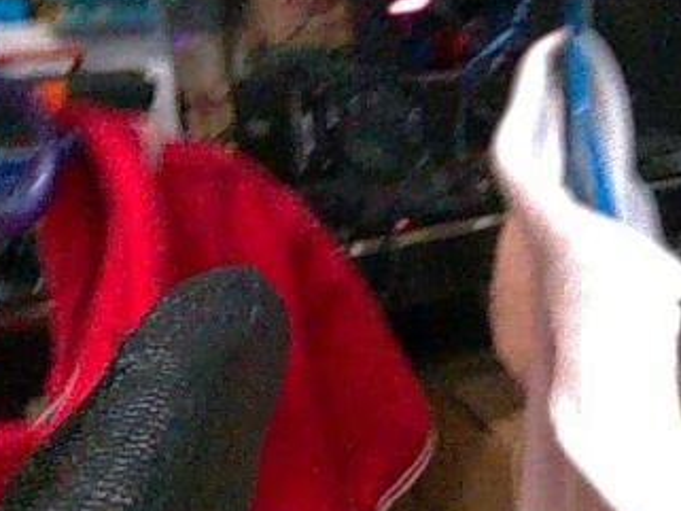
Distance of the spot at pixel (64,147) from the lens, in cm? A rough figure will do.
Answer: Around 27 cm
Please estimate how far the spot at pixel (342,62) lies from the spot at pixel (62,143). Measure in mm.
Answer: Around 775 mm
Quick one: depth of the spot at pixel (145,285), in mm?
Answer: Around 231 mm
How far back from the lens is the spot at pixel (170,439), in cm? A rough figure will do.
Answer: Around 7 cm
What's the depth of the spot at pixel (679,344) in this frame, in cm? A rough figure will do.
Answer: Around 10 cm
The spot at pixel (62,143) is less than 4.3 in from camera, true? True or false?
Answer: False
